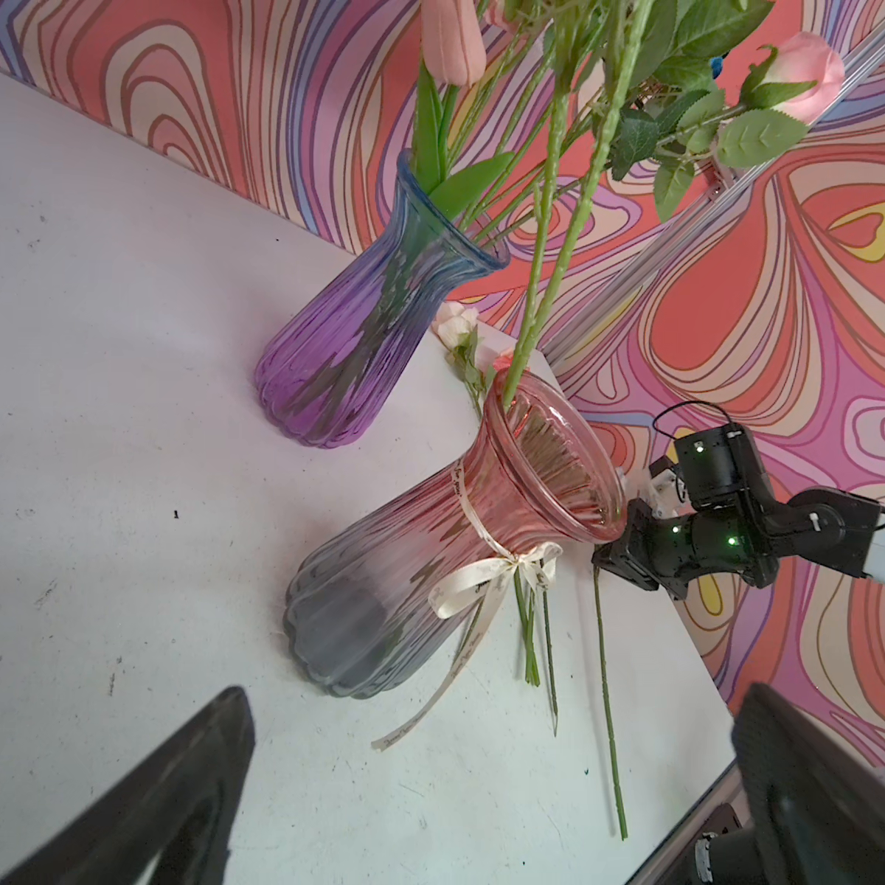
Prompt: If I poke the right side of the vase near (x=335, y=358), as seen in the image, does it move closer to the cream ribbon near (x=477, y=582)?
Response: no

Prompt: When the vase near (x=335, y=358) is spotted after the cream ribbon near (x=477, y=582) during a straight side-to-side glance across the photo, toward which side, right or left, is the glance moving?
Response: left

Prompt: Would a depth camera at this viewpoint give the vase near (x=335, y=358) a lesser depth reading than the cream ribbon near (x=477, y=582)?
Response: no

